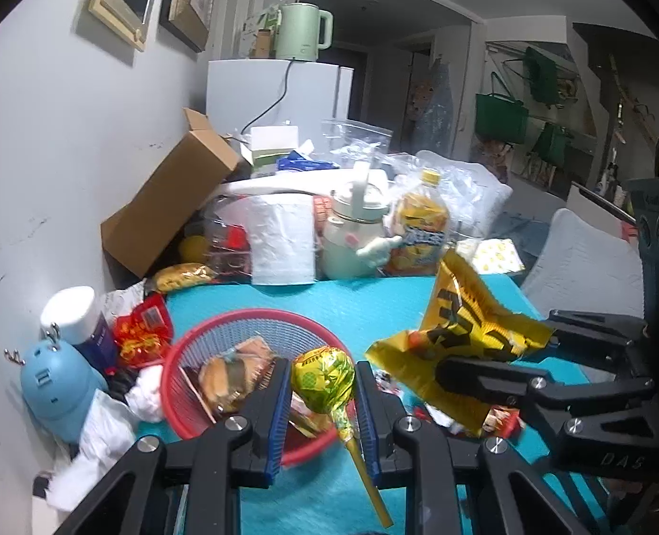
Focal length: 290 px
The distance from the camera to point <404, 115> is 2781 mm.
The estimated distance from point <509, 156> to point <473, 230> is 1743 mm.
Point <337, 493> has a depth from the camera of 195 mm.
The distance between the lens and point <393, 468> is 62 mm.
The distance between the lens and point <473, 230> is 687 mm.
